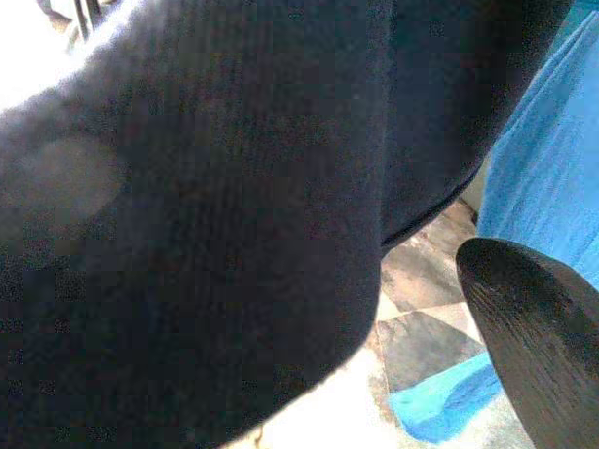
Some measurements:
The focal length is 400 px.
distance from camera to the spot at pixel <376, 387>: 73.3 centimeters.
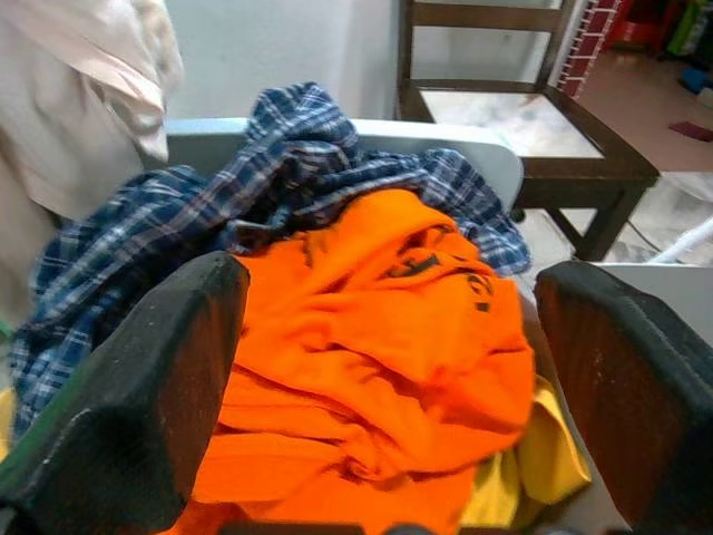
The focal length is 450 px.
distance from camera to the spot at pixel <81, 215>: 25.8 centimeters.
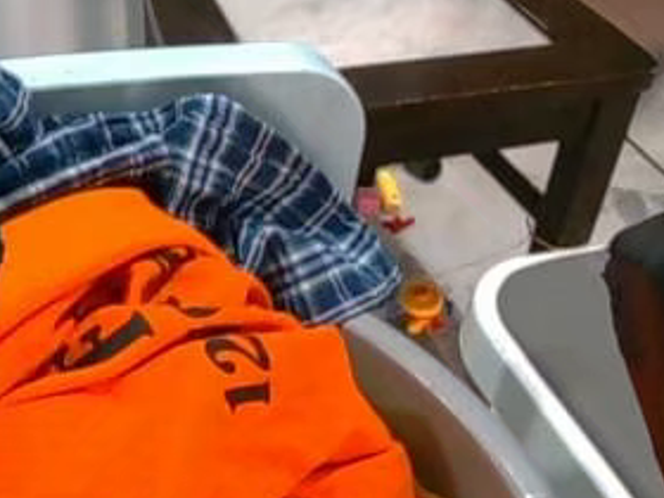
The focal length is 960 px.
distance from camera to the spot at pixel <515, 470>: 33.2 centimeters.
